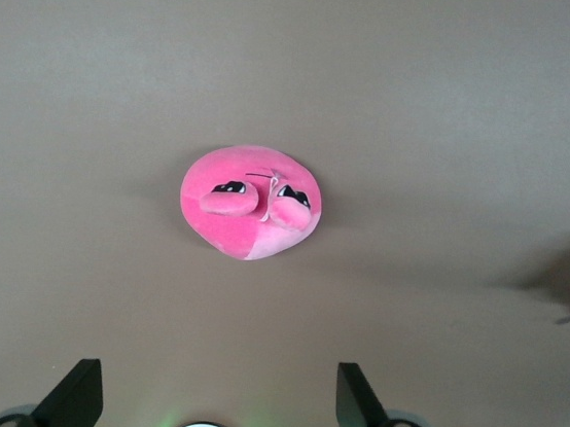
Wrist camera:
Prompt: Need the vertical delta between the gripper's pointing axis and the pink toy at column 249, row 199 in tool coordinates.
Response: Up by 3.1 in.

Prompt: I'd like the distance from the camera to the pink toy at column 249, row 199.
Response: 16.5 in.

Prompt: The pink toy at column 249, row 199 is to the right of the end effector, true? True or false?
Response: True.

